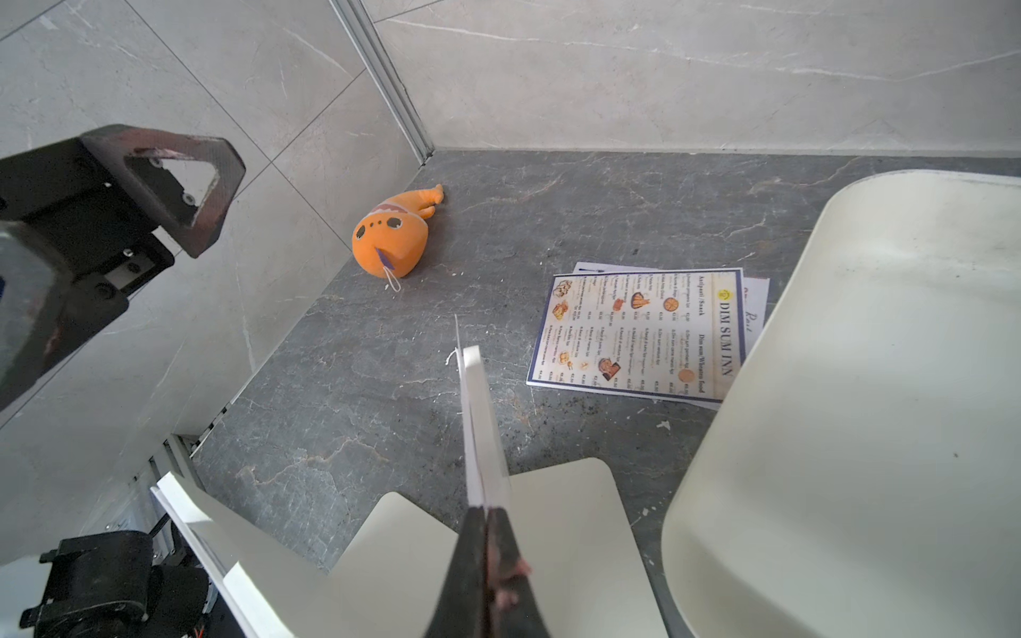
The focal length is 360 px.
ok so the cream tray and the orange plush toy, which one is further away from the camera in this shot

the orange plush toy

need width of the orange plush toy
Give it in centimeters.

9.3 centimeters

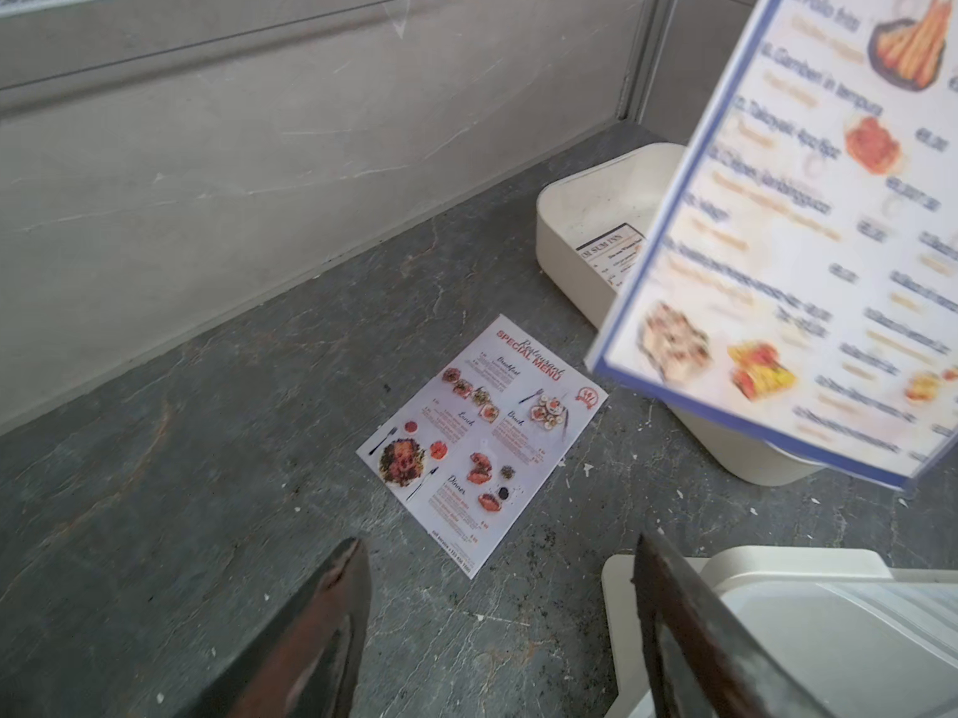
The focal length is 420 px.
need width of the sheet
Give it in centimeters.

14.1 centimeters

